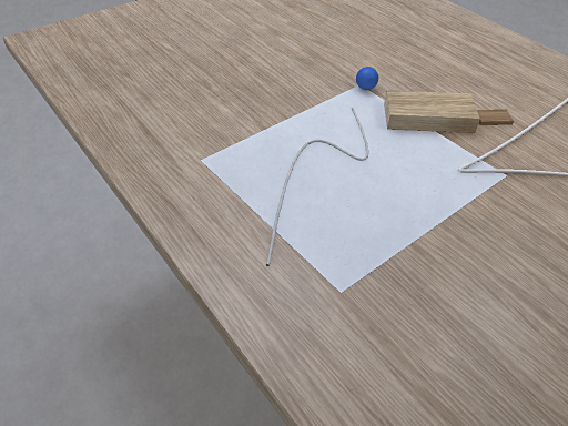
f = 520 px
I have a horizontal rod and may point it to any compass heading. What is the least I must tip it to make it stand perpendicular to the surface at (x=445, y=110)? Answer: 90 degrees
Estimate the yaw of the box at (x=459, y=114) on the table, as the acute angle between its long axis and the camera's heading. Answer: 88 degrees
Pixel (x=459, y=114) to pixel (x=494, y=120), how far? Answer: 2.8 inches
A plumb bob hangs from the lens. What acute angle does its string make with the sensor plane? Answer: 46 degrees
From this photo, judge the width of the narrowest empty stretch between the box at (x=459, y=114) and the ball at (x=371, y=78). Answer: 1.4 inches
